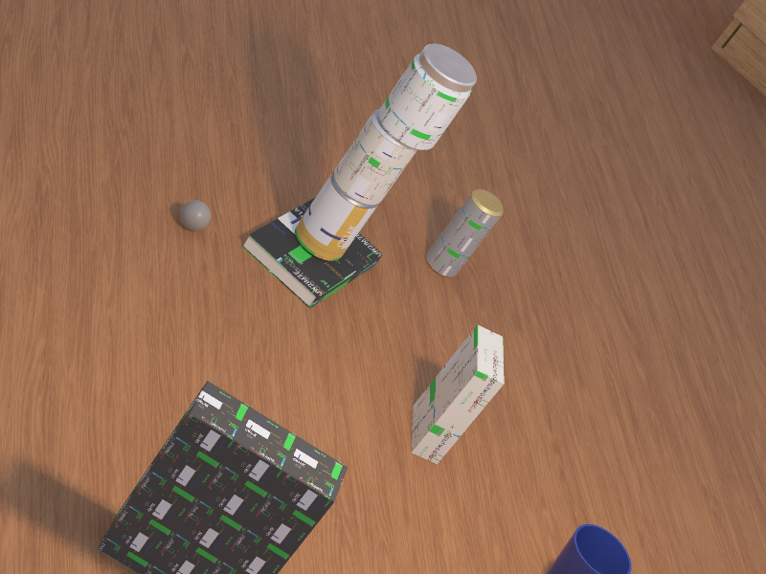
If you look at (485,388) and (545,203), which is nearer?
(485,388)

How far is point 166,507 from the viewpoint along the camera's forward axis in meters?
1.668

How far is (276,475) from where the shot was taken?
1.615 metres

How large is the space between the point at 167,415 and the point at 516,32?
1456 mm

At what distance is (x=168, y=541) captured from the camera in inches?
66.59

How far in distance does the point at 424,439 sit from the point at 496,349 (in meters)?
0.144

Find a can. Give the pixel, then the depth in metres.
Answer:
(371, 164), 2.140 metres

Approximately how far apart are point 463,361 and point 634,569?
0.367 meters

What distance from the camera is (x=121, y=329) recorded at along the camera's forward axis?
1.975 meters

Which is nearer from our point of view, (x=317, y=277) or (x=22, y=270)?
(x=22, y=270)

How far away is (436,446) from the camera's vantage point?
2.082 metres

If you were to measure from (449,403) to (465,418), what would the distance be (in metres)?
0.029

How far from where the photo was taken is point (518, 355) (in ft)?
7.775

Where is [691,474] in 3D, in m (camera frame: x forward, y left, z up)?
(2.384, -0.440, -0.267)

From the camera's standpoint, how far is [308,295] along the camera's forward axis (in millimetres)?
2190

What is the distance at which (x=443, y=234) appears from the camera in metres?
2.388

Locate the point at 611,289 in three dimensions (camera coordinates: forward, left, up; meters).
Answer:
(2.636, -0.360, -0.004)
